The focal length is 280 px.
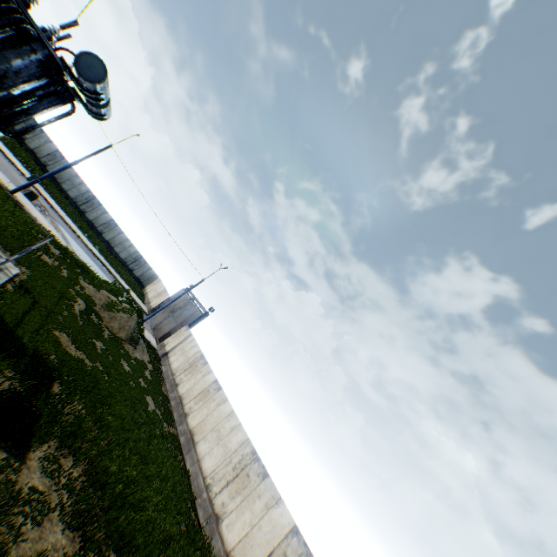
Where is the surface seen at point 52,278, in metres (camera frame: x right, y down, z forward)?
(-12.72, 0.02, 15.69)

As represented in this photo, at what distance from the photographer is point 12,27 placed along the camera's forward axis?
709 cm

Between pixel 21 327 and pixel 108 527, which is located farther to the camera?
pixel 21 327

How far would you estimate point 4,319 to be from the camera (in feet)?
32.6

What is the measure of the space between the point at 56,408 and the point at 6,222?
11.2 meters

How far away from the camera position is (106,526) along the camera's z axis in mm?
7891

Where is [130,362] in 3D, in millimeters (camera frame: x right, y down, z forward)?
(-9982, 5650, 18734)

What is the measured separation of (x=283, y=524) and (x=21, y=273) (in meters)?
16.6

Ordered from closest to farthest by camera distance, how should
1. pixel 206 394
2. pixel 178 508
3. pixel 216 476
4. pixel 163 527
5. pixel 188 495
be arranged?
pixel 163 527, pixel 178 508, pixel 188 495, pixel 216 476, pixel 206 394

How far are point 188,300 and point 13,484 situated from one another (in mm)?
29524

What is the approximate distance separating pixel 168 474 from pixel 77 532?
6002mm

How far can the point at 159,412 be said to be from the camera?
58.8 ft

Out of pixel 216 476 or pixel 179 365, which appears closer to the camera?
pixel 216 476

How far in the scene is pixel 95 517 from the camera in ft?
26.5

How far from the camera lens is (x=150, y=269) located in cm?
4831

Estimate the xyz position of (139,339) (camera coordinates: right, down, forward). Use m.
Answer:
(-10.96, 4.84, 21.98)

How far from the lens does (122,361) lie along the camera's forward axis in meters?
18.0

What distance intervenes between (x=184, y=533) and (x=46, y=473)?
245 inches

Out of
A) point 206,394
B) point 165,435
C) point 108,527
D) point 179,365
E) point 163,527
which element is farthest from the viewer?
point 179,365

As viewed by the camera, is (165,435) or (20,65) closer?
(20,65)

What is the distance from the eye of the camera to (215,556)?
11.5 m

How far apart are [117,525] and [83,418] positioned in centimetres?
376

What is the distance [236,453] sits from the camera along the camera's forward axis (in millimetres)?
14961
